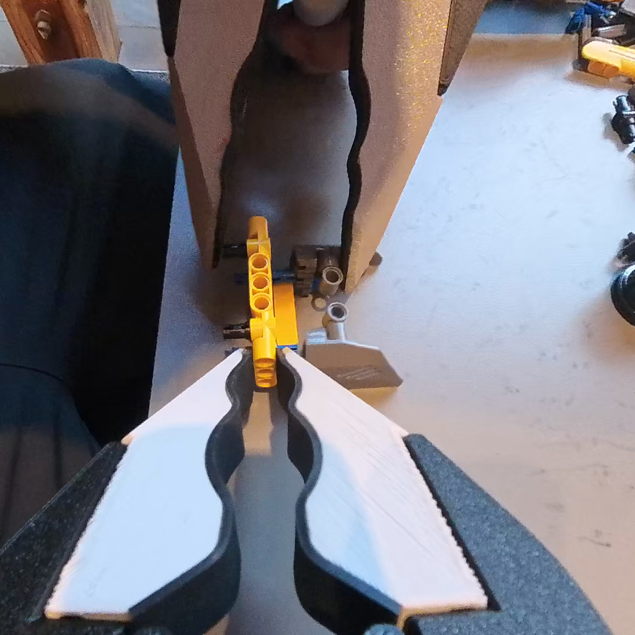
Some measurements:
Which would the camera see as farther away: the point at (364, 418) or the yellow holed beam seen at (261, 283)?
The yellow holed beam seen at (261, 283)

Which would the camera see as farther away: the point at (367, 232) or the point at (357, 503)?
The point at (367, 232)

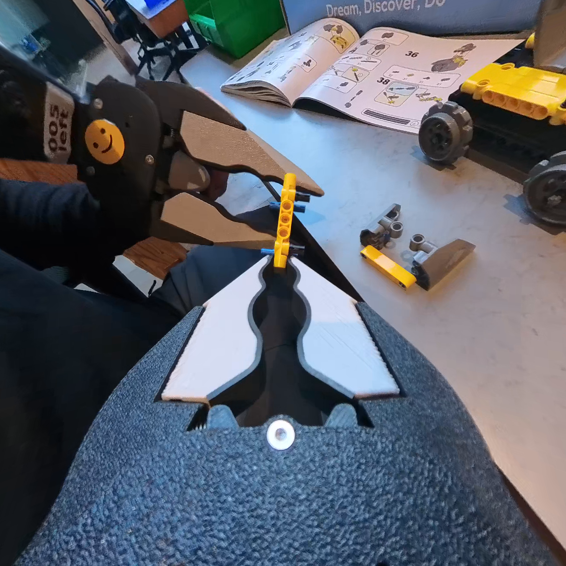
Which would the camera see as farther away: the open instruction booklet seen at (352, 70) or the yellow-and-black wheeled model seen at (505, 101)?
The open instruction booklet

Which would the camera see as farther away: the point at (429, 127) or the grey table seen at (472, 360)?
The point at (429, 127)

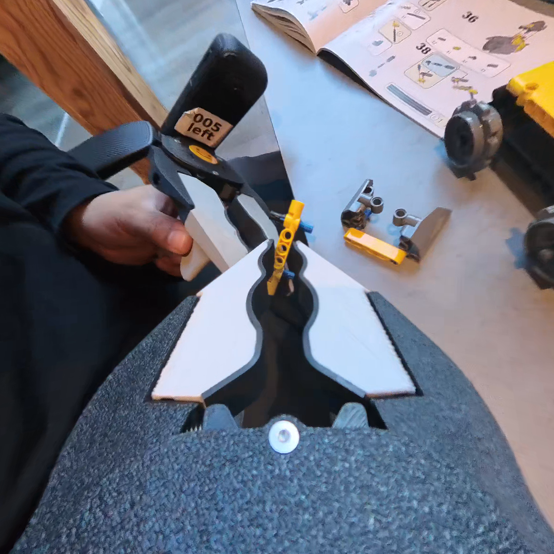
Which would the camera see as farther away: the grey table seen at (328, 134) or the partly built yellow-and-black vehicle seen at (553, 108)?
The grey table

Which would the camera see as farther away: the point at (338, 255) or the point at (384, 87)?
The point at (384, 87)

